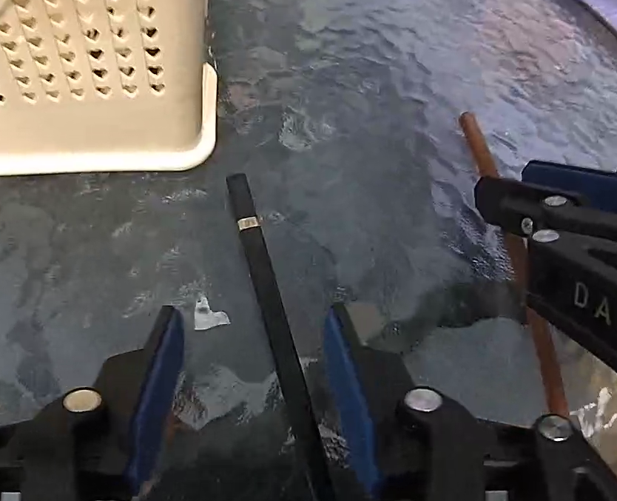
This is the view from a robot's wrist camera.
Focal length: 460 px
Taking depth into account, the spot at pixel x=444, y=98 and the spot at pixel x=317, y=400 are 15.2 cm apart.
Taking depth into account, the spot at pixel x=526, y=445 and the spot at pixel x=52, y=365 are 12.8 cm apart.
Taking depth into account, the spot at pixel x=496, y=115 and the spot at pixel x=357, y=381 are 16.9 cm apart.
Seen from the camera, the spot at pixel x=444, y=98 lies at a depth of 20.4 cm.
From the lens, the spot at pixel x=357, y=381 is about 8.8 cm away.
